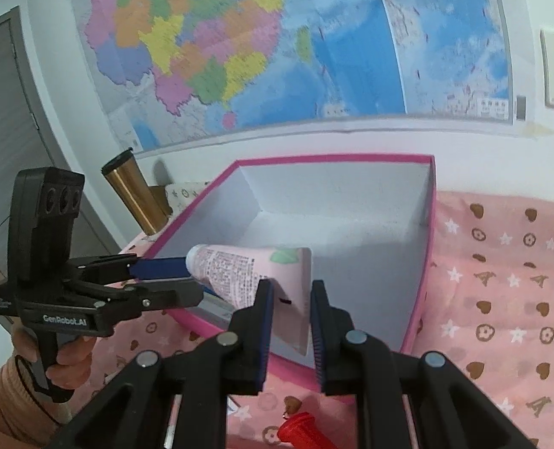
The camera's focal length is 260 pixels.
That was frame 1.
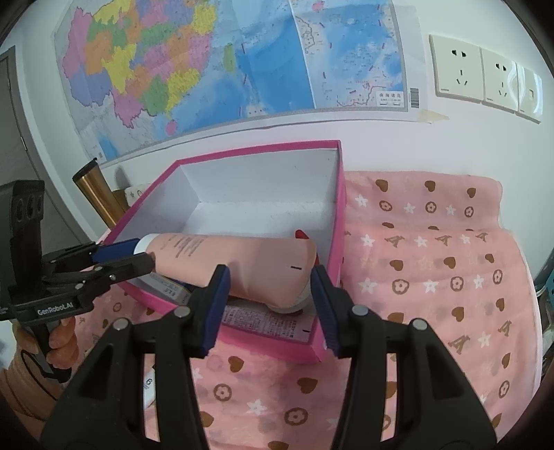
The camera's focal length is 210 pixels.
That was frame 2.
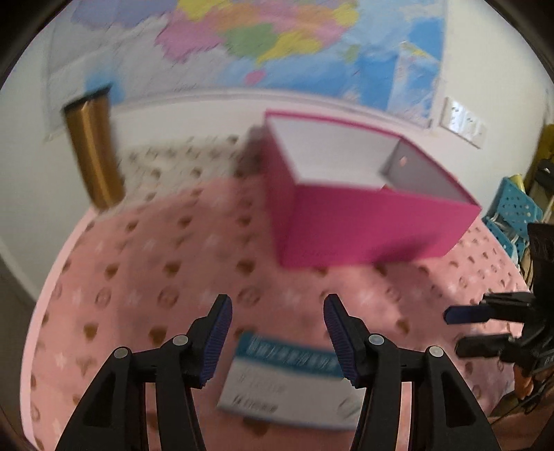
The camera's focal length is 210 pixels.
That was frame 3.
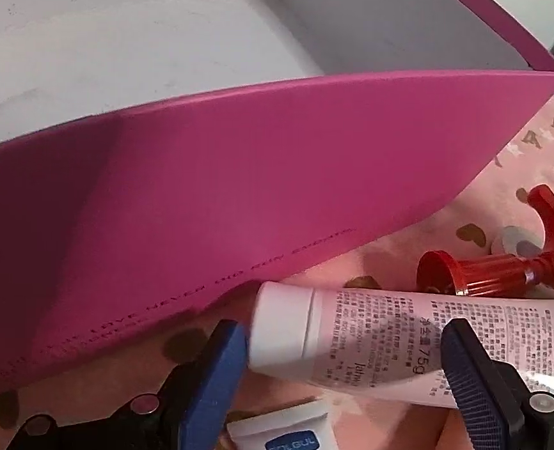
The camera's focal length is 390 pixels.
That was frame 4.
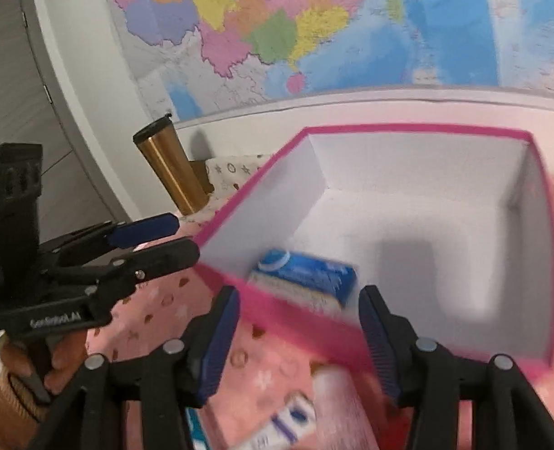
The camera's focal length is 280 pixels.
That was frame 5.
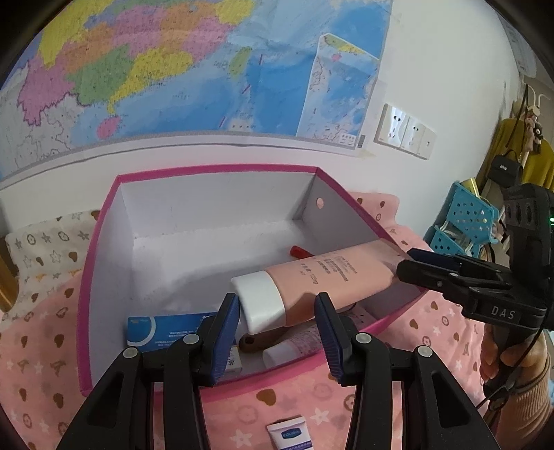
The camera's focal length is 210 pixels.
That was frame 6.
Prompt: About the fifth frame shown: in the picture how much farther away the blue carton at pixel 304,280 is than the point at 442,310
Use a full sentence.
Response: Along the optical axis, the blue carton at pixel 304,280 lies beyond the point at 442,310 by 6.3 cm.

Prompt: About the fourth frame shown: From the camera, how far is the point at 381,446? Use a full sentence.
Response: The distance between the lens and the point at 381,446 is 13.0 cm.

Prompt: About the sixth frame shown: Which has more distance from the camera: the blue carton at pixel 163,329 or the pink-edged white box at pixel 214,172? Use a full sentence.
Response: Between the pink-edged white box at pixel 214,172 and the blue carton at pixel 163,329, the more distant from the lens is the pink-edged white box.

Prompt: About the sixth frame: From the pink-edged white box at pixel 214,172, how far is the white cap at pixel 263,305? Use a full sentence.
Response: The pink-edged white box at pixel 214,172 and the white cap at pixel 263,305 sit about 20.3 cm from each other.

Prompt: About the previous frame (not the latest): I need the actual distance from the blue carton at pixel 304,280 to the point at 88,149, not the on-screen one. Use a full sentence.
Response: The blue carton at pixel 304,280 and the point at 88,149 are 140.1 cm apart.

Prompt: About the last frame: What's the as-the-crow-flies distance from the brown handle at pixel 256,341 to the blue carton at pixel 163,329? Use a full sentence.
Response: The distance of the brown handle at pixel 256,341 from the blue carton at pixel 163,329 is about 9.0 cm.

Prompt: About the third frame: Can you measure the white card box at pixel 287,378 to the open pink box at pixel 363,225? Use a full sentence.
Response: The distance of the white card box at pixel 287,378 from the open pink box at pixel 363,225 is about 14.6 cm.

